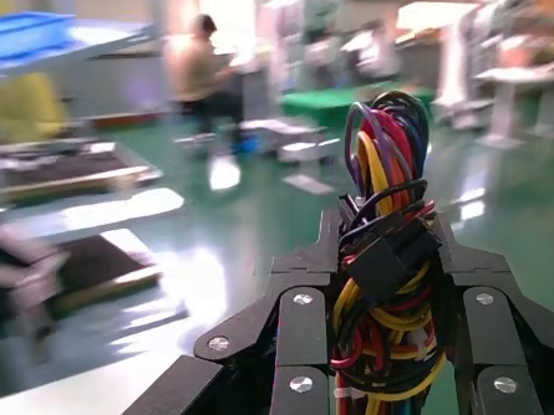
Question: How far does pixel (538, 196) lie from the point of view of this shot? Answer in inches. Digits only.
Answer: 151.5

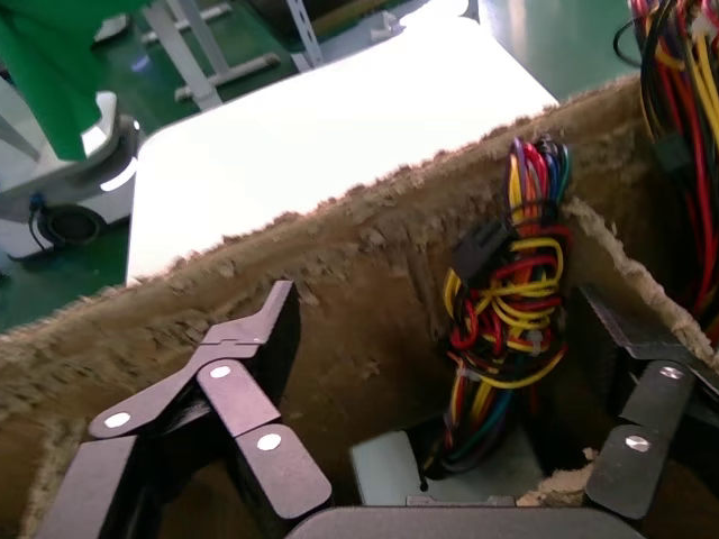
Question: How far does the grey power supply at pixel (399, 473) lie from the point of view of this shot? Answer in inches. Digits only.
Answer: 9.2

